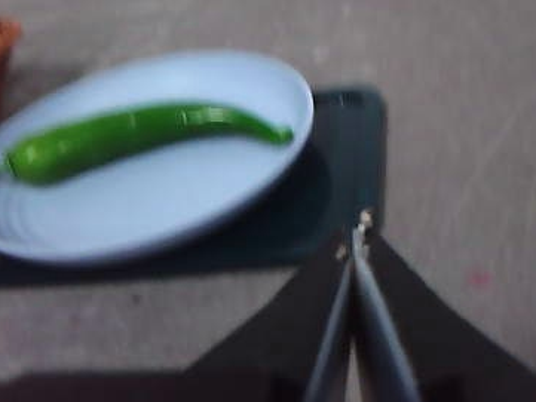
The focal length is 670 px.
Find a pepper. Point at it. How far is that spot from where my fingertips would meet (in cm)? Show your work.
Where the fingertips would meet: pixel (358, 275), depth ≈ 12.3 cm
Pepper: pixel (135, 137), depth ≈ 40.0 cm
Ahead = object depth - fingertip depth = 40.0 - 12.3 = 27.7 cm
Right of the fingertips ≈ -13.1 cm
Down from the fingertips ≈ -1.6 cm
Straight-line distance = √(ahead² + right² + down²) = √(27.7² + (-13.1)² + (-1.6)²) = 30.7 cm
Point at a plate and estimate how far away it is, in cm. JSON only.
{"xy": [165, 198], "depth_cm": 37.4}
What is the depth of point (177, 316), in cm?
30.4
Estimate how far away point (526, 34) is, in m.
0.489
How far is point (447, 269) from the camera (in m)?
0.303
